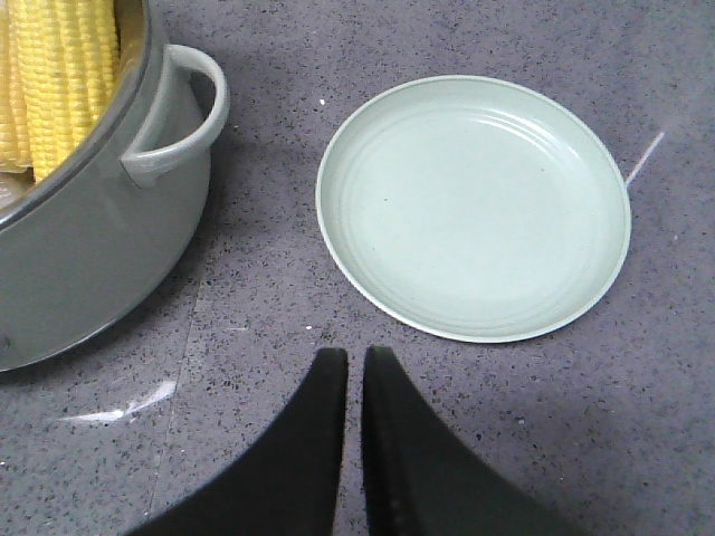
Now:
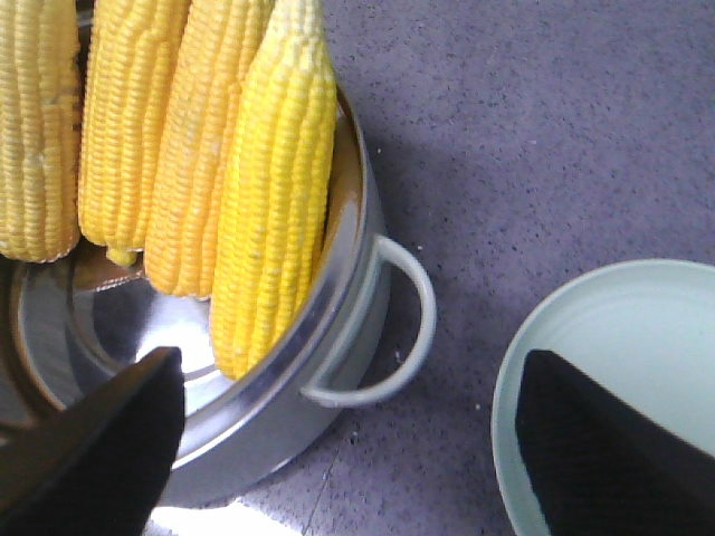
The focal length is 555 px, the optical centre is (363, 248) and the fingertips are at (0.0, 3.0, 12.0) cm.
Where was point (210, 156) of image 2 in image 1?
out of view
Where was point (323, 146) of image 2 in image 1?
out of view
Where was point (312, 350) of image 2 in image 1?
[121, 109]
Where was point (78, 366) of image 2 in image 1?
out of view
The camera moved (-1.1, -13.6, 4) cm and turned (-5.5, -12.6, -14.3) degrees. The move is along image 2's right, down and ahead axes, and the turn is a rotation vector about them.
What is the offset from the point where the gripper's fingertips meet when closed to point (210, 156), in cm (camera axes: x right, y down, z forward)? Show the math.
In image 1: out of view, so can't triangulate
Estimated depth ≈ 25.0 cm
Right of the camera = (x - centre x) * depth / focal length = (210 - 363) * 25.0 / 555 = -6.9 cm
Down from the camera = (y - centre y) * depth / focal length = (156 - 248) * 25.0 / 555 = -4.1 cm
From the fingertips = (right, down, depth) - fingertips = (-6.9, -4.1, 25.0) - (0.0, 3.0, 12.0) = (-6.9, -7.1, 13.0) cm
Between the fingers? no
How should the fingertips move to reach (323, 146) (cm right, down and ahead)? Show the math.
In image 1: out of view, so can't triangulate
Estimated depth ≈ 22.9 cm
Right of the camera = (x - centre x) * depth / focal length = (323 - 363) * 22.9 / 555 = -1.7 cm
Down from the camera = (y - centre y) * depth / focal length = (146 - 248) * 22.9 / 555 = -4.2 cm
From the fingertips = (right, down, depth) - fingertips = (-1.7, -4.2, 22.9) - (0.0, 3.0, 12.0) = (-1.7, -7.2, 10.9) cm
Between the fingers? no
